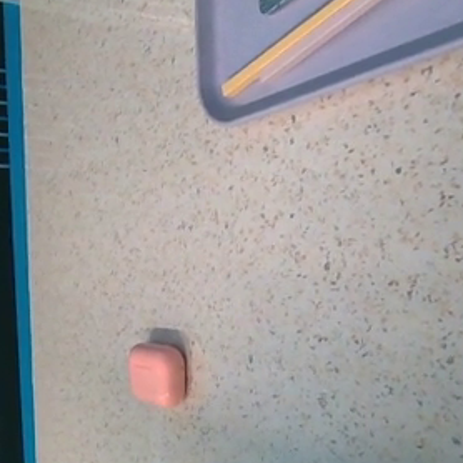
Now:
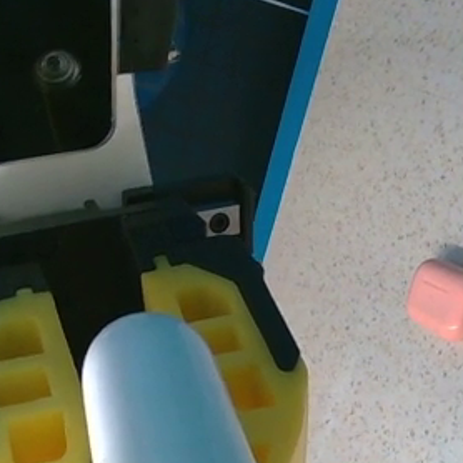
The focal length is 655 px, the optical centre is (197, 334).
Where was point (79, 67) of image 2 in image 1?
moved
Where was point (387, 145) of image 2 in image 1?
[88, 261]
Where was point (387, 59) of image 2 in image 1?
[69, 191]
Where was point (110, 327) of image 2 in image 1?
moved
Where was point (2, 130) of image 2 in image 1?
moved
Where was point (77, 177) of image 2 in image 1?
out of view
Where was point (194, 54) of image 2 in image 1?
out of view
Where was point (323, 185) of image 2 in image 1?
[56, 307]
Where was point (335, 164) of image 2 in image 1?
[59, 286]
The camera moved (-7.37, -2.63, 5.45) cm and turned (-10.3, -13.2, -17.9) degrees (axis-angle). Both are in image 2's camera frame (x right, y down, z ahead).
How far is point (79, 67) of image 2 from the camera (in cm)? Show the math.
Match in image 1: it moved, so can't triangulate
Depth by eye: about 12.5 cm
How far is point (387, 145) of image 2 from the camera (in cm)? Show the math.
Match in image 1: (88, 261)
Lens distortion: small
With the camera's turn undone = (88, 261) rotated by (10.3, 13.2, 17.9) degrees = (284, 133)
Shift in x = 284 - 387 = -103 px
Pixels from centre = 284 - 197 = 87 px
Depth = (focal length * move right - pixels from centre * move ahead) / shift = (655 * (-7.37) - 87 * 5.45) / (-103) = (-4827.35 - 474.15) / (-103) = -5301.5 / (-103) = 51.5 cm
